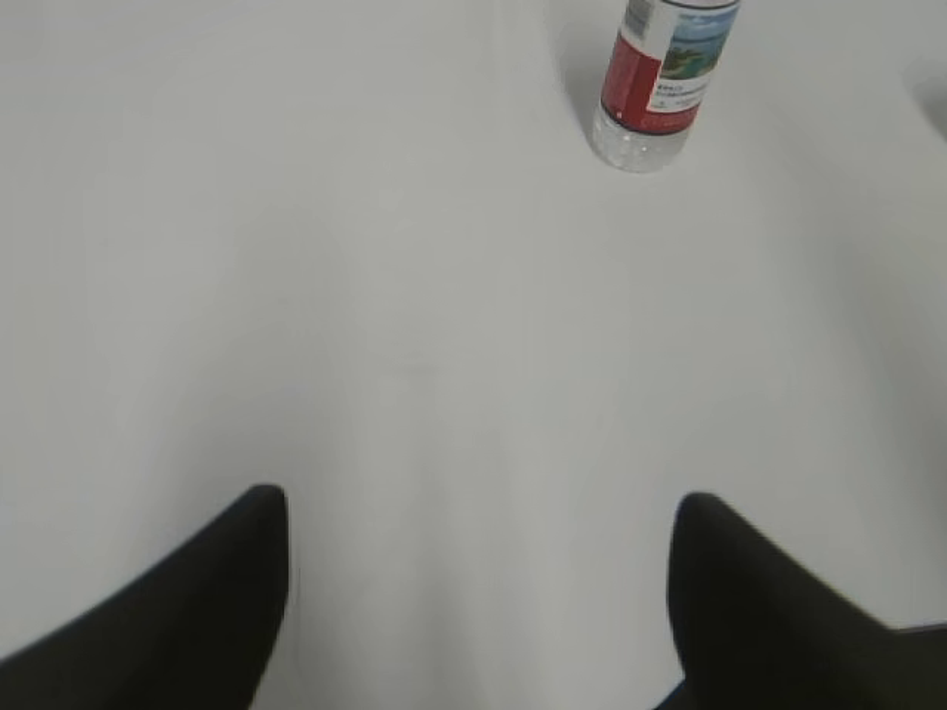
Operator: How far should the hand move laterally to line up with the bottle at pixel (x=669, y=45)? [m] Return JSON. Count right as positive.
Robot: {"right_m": 0.103}
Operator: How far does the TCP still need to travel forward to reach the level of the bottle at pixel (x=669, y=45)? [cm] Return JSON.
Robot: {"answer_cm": 33.6}
